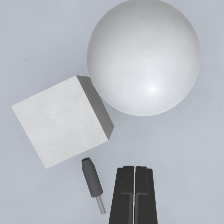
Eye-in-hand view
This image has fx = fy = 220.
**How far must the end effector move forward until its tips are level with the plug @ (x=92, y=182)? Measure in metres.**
0.007 m.

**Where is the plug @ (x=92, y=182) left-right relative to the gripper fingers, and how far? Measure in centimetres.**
Left 3.2 cm.

